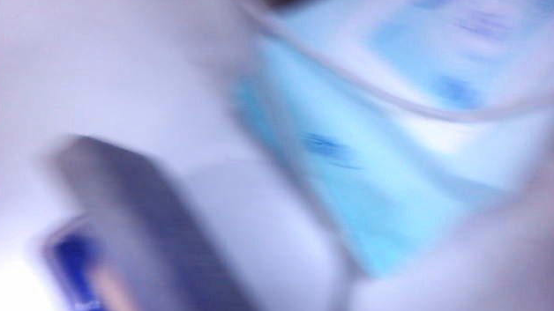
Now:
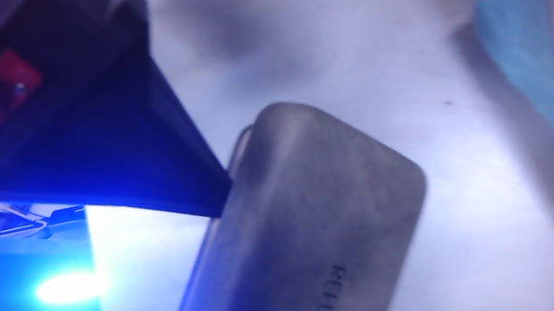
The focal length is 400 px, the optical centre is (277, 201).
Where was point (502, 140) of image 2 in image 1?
[269, 177]
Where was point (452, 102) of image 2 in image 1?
[233, 154]
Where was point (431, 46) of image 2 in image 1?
[213, 116]
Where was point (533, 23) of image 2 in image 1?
[257, 99]
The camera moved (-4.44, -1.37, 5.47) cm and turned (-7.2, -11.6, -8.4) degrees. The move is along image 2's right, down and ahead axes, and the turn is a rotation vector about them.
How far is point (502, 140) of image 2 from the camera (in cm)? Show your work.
Same point in image 1: (269, 177)
Lens distortion: small
Corrected for the turn = (269, 177) rotated by (7.2, 11.6, 8.4) degrees = (359, 130)
Shift in x = 359 - 502 = -143 px
Pixels from centre = 359 - 277 = 82 px
Depth = (focal length × move right - pixels from centre × move ahead) / shift = (400 × (-4.44) - 82 × 5.47) / (-143) = (-1776 - 448.54) / (-143) = -2224.54 / (-143) = 15.6 cm
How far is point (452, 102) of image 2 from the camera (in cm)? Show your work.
Same point in image 1: (233, 154)
Lens distortion: small
Corrected for the turn = (233, 154) rotated by (7.2, 11.6, 8.4) degrees = (325, 102)
Shift in x = 325 - 452 = -127 px
Pixels from centre = 325 - 277 = 48 px
Depth = (focal length × move right - pixels from centre × move ahead) / shift = (400 × (-4.44) - 48 × 5.47) / (-127) = (-1776 - 262.56) / (-127) = -2038.56 / (-127) = 16.1 cm
